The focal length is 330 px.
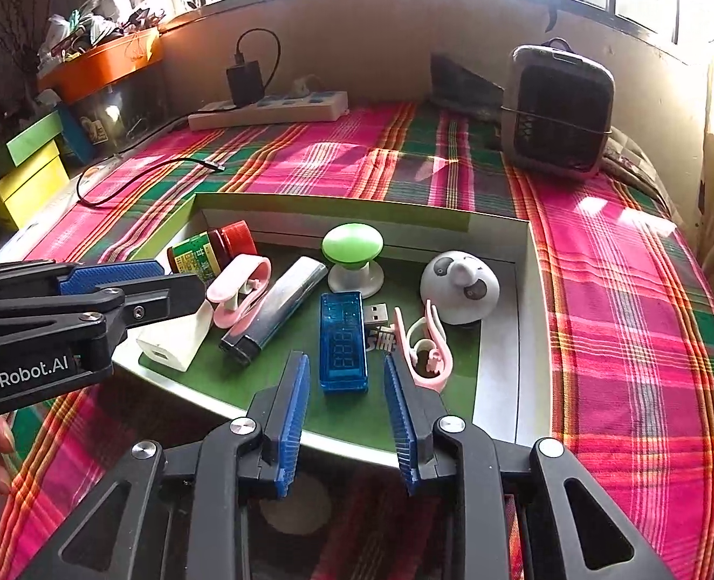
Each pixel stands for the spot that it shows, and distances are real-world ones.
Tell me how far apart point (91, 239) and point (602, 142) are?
53.8 centimetres

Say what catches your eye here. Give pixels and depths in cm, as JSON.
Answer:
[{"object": "blue USB tester", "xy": [343, 341], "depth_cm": 15.7}]

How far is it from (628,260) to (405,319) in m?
0.204

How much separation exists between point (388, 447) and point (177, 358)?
0.373ft

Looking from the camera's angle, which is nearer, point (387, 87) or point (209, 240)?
point (209, 240)

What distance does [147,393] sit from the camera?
0.508ft

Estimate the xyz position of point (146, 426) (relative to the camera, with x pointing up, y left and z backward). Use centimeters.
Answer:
(-7.5, 11.3, -14.2)

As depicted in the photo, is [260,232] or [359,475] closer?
[359,475]

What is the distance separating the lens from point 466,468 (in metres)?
0.063

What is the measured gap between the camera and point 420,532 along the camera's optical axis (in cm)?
11.0

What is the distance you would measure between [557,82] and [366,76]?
315 mm

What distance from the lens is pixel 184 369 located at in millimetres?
160

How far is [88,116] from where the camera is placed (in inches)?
16.15

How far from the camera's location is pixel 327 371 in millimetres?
149

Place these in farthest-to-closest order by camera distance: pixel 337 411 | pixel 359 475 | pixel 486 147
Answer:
1. pixel 486 147
2. pixel 337 411
3. pixel 359 475

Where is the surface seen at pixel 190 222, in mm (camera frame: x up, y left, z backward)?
(52, 129, -231)

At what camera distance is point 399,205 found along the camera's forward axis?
196 mm

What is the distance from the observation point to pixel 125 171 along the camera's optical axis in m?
0.377
